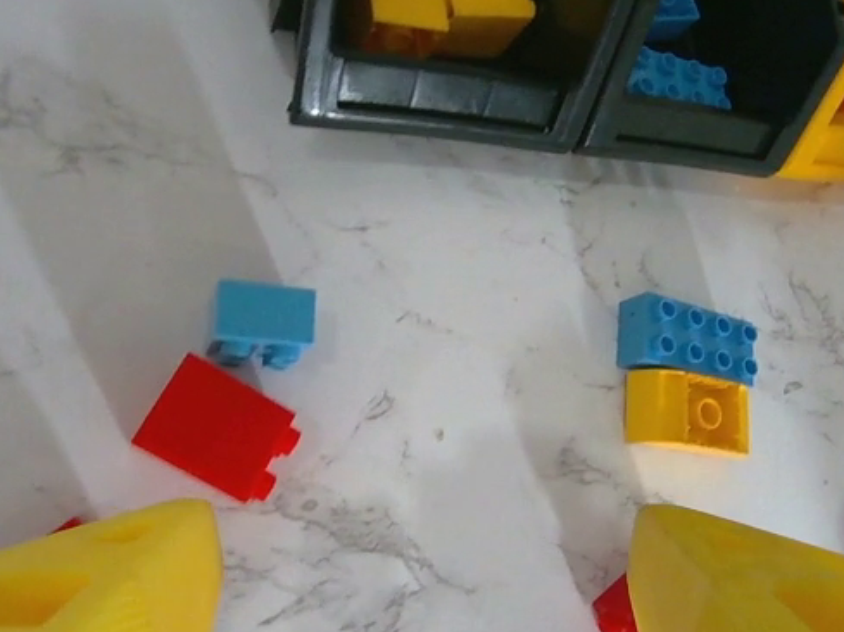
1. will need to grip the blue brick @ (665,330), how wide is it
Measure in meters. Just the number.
0.030
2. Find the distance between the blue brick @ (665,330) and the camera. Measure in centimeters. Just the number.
29.5
